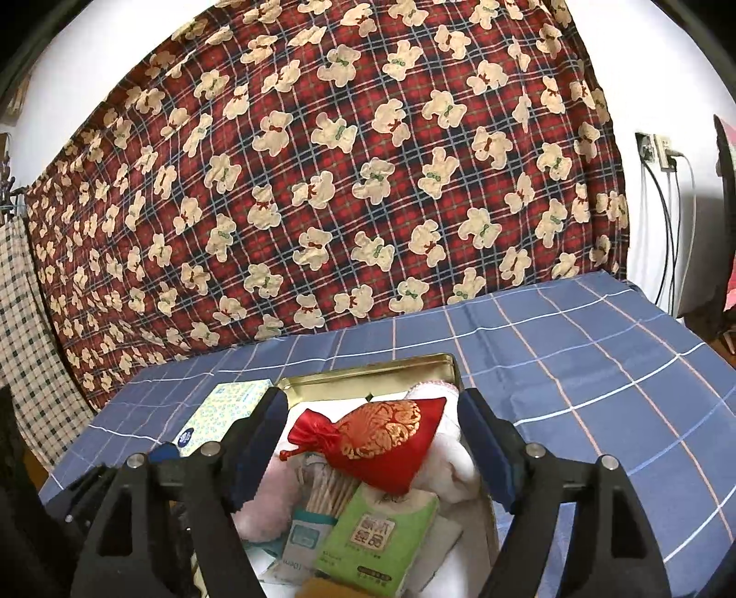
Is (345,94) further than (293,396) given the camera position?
Yes

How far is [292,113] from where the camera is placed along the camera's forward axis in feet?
1.12

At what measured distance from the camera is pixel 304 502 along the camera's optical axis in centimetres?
15.2

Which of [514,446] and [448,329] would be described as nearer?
[514,446]

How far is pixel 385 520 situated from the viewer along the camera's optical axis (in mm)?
124

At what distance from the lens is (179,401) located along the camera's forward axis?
0.40m

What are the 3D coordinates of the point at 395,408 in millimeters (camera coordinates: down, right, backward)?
(59, 16, -176)

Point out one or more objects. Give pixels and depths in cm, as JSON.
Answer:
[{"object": "green tissue pack", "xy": [373, 538], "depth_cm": 11.5}, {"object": "gold tin box", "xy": [368, 368], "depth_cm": 29.4}, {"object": "yellow tissue box", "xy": [221, 414], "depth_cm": 25.8}, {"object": "white cloth", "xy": [456, 465], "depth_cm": 15.4}]

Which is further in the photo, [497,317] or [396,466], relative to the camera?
[497,317]

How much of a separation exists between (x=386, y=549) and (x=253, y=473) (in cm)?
8.8

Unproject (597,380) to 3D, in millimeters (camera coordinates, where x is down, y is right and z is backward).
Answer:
(68, 241, -225)

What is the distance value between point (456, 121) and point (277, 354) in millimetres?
496

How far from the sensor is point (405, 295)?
1.622 ft

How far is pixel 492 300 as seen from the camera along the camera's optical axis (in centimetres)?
45.0

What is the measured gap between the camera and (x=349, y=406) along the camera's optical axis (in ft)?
0.98

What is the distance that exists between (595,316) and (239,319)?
0.62 meters

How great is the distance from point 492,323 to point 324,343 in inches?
10.76

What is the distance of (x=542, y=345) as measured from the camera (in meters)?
0.31
